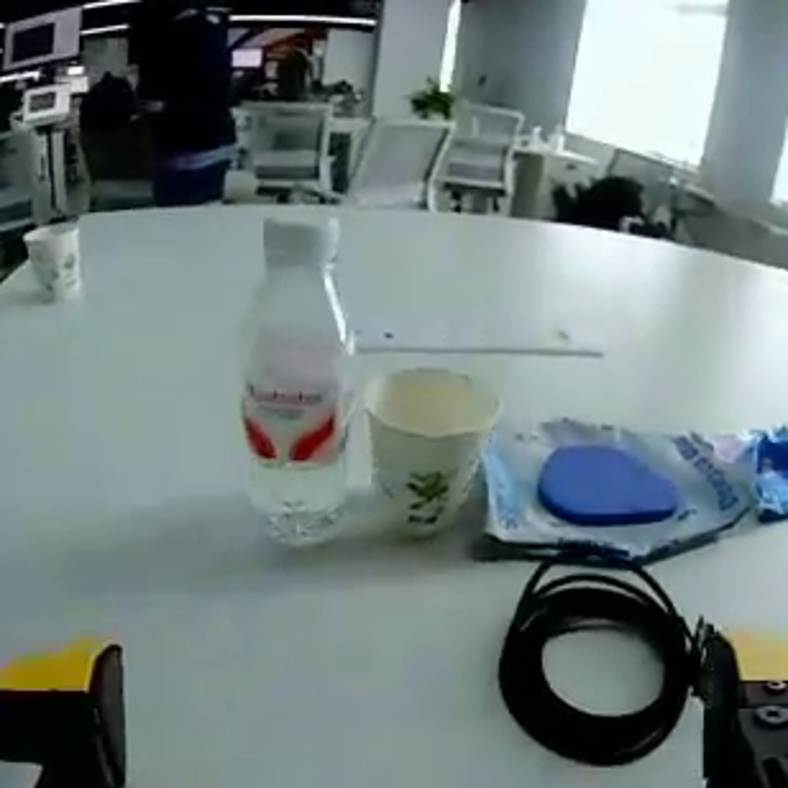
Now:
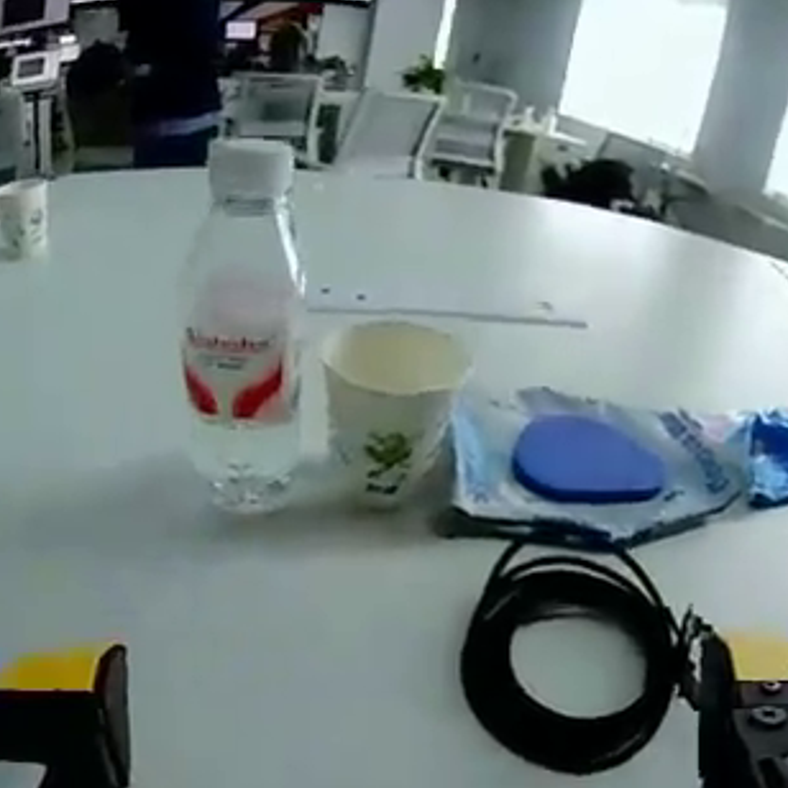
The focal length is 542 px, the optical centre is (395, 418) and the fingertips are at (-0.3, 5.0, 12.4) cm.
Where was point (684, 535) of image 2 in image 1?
[697, 551]
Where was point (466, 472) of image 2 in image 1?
[497, 501]
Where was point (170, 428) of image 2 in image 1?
[216, 469]
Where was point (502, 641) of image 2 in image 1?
[535, 652]
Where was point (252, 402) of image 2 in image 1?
[306, 448]
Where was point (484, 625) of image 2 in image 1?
[520, 636]
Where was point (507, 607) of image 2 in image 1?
[538, 621]
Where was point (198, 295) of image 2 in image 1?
[254, 351]
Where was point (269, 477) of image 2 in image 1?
[320, 512]
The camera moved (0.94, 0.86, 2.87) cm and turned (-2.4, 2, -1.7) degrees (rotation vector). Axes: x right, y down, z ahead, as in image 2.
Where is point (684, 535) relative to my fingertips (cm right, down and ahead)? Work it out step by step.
Match in image 1: (697, 551)
Lens distortion: too large to triangulate
Depth by eye ~ 30.1 cm
Right of the camera ~ 18.1 cm
Down from the camera ~ 7.4 cm
From the fingertips = (right, down, depth) - fingertips = (18.1, 7.4, 30.1) - (-0.3, 5.0, 12.4) = (18.4, 2.4, 17.7) cm
Between the fingers? no
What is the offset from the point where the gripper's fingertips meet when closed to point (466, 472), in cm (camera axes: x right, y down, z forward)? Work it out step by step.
Match in image 1: (497, 501)
Lens distortion: small
Corrected for the turn = (497, 501) rotated by (2.4, -2, 1.7) degrees = (475, 480)
Parallax in x = 475 - 466 = 9 px, too small to triangulate
Depth by eye ~ 29.5 cm
Right of the camera = (x - centre x) * depth / focal length = (466 - 395) * 29.5 / 542 = 3.9 cm
Down from the camera = (y - centre y) * depth / focal length = (472 - 418) * 29.5 / 542 = 2.9 cm
From the fingertips = (right, down, depth) - fingertips = (3.9, 2.9, 29.5) - (-0.3, 5.0, 12.4) = (4.2, -2.1, 17.1) cm
Between the fingers? no
